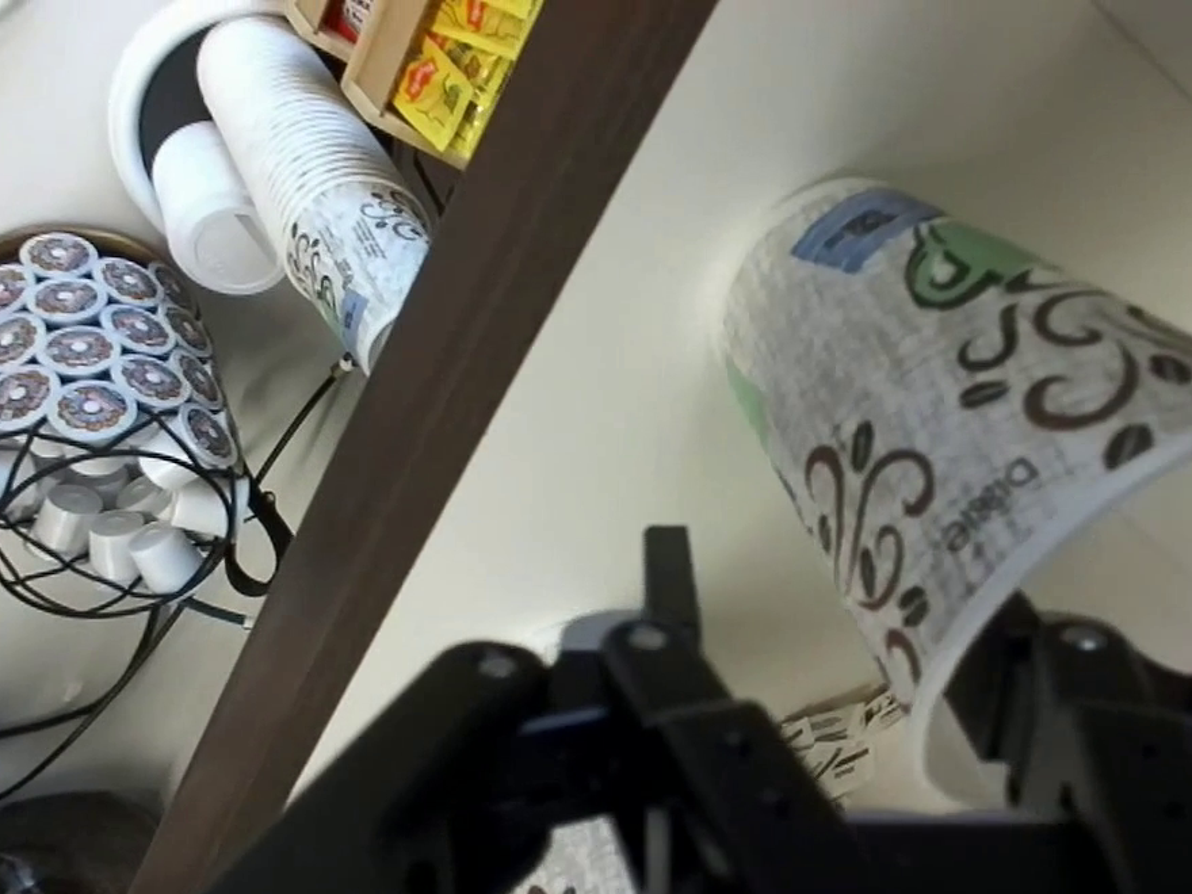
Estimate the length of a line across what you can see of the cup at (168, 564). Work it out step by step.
Actual size ≈ 5.0 cm
Endpoints: (140, 531), (186, 584)
Size in the image = √((186 − 140)² + (584 − 531)²) = 70 px
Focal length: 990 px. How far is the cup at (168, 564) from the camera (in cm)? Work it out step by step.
Depth = focal length × actual size / size in the image = 990 × 5.0 / 70 = 70.7 cm
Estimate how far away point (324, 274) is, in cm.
53.7
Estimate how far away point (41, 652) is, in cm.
100.9
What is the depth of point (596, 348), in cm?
21.9
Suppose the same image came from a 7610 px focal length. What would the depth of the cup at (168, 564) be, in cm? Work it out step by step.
Depth = focal length × actual size / size in the image = 7610 × 5.0 / 70 = 543.6 cm
